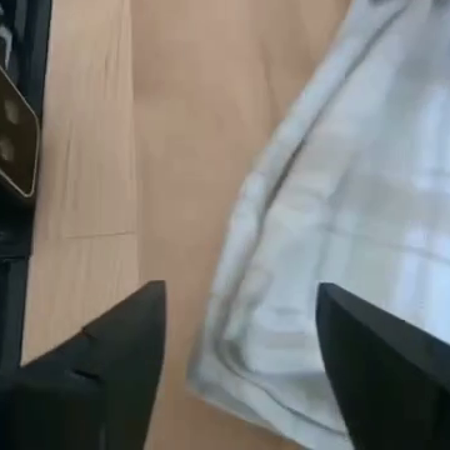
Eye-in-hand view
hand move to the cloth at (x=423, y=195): 8.0 centimeters right, 0.9 centimeters up, 6.7 centimeters forward.
